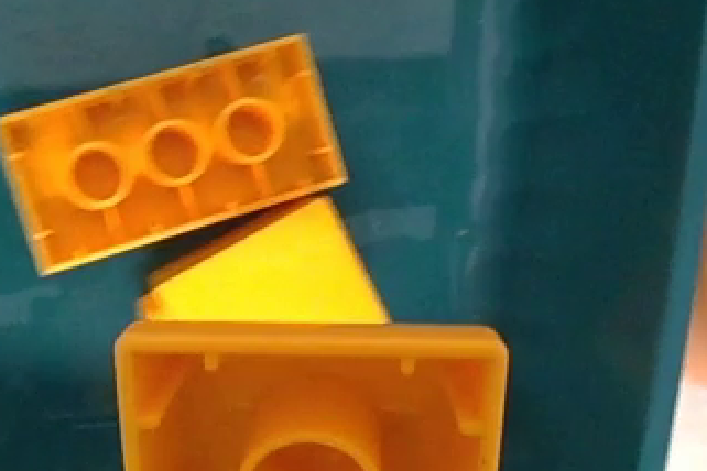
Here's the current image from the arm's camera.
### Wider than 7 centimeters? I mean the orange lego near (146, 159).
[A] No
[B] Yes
A

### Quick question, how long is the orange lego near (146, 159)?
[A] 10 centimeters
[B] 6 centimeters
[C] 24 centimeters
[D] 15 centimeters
B

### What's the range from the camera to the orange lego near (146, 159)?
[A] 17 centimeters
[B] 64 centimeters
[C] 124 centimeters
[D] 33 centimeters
A

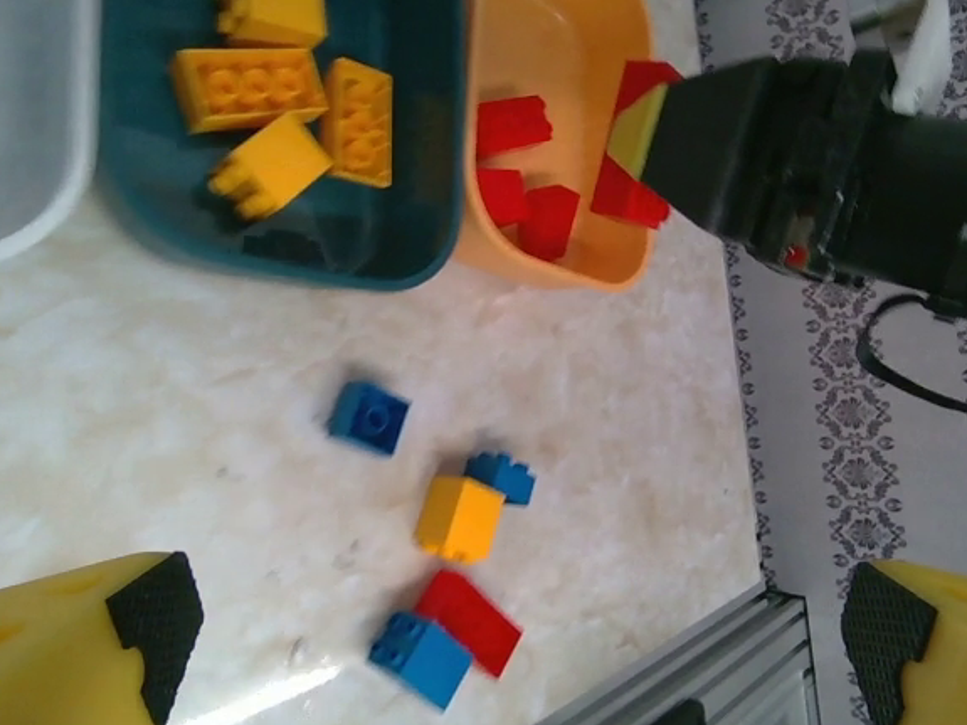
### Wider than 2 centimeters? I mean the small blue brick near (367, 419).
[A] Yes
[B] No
A

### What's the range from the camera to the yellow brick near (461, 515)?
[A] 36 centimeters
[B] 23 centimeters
A

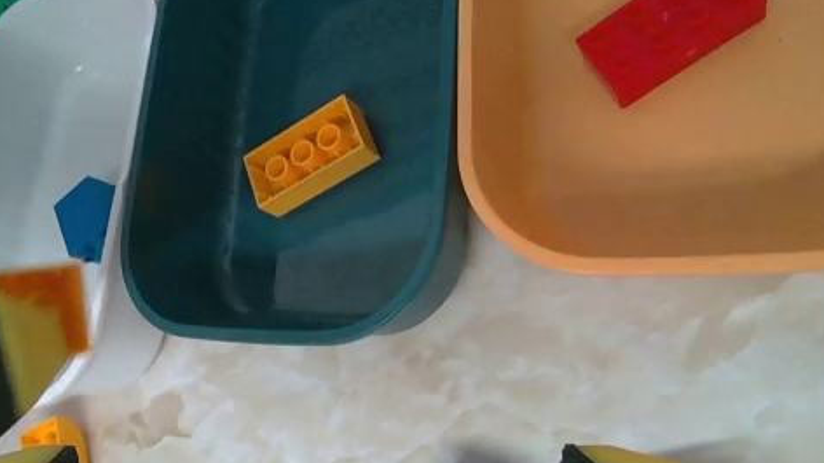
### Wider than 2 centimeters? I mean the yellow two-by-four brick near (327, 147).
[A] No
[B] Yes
B

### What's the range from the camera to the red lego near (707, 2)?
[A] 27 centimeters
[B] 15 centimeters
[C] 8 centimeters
A

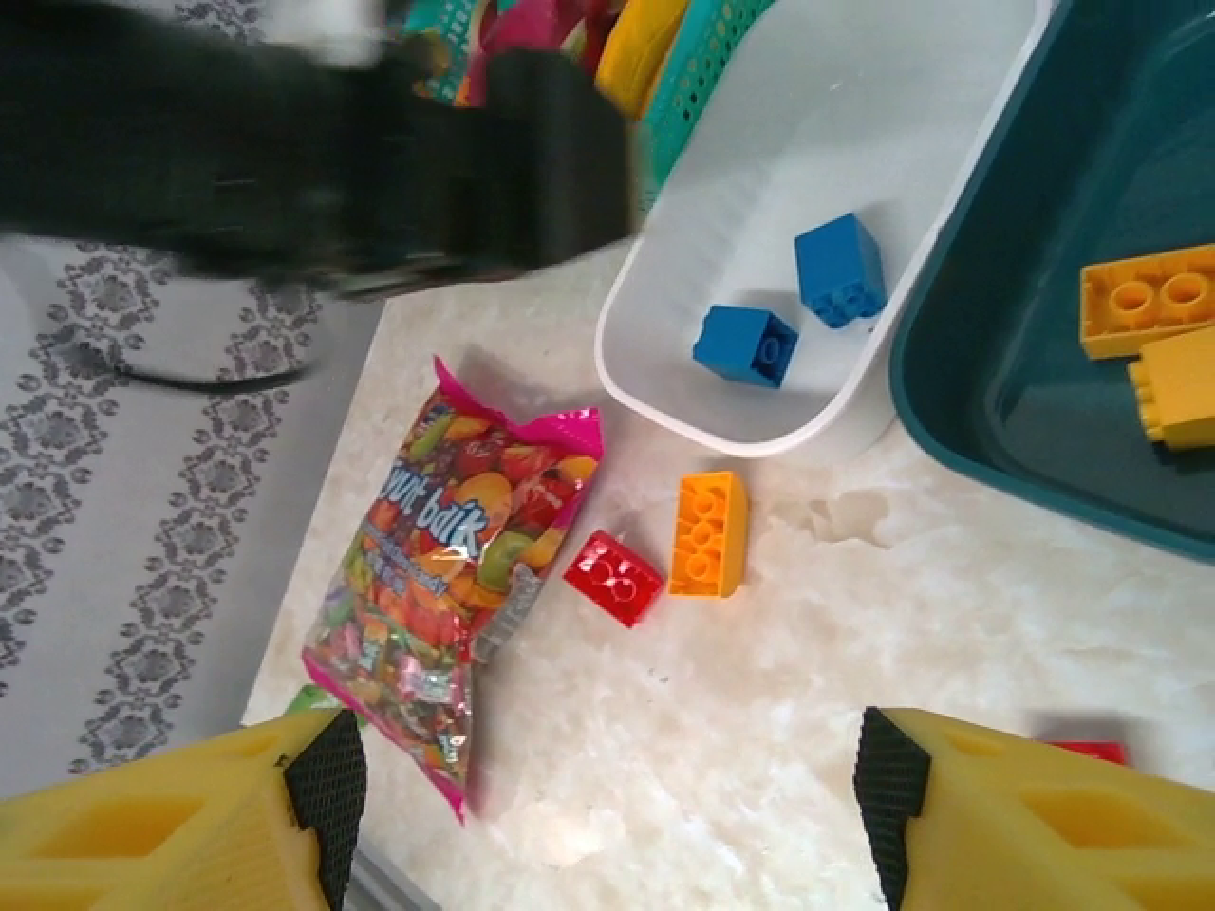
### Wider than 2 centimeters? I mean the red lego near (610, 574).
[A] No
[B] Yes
B

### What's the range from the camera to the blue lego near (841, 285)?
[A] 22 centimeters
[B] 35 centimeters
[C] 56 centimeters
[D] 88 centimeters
B

